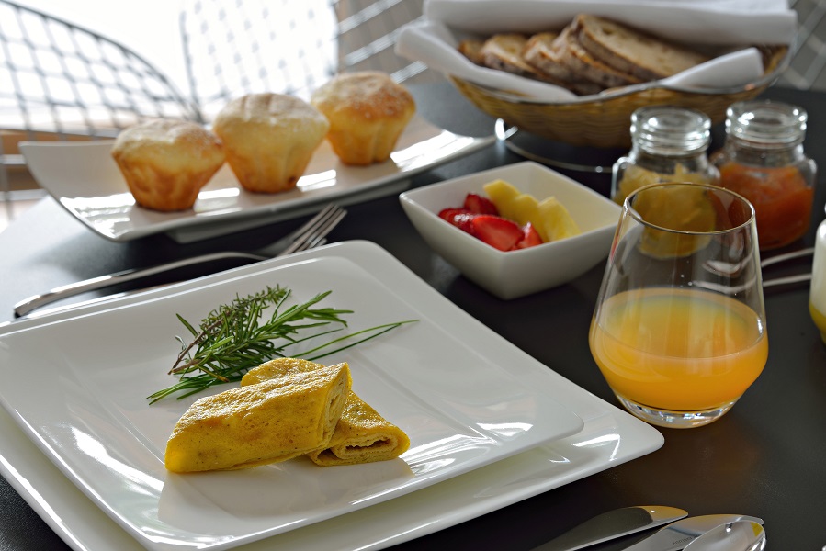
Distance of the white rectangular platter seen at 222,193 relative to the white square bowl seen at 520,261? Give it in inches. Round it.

10 in

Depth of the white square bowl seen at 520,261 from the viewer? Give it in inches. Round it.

I'd say 30 in.

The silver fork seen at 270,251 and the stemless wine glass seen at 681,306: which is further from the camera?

The farther one is the silver fork.

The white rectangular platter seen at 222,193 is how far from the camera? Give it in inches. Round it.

Roughly 36 in.

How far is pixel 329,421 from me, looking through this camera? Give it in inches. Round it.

It's about 24 in away.

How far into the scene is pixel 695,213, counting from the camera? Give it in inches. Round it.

Estimated at 26 in.

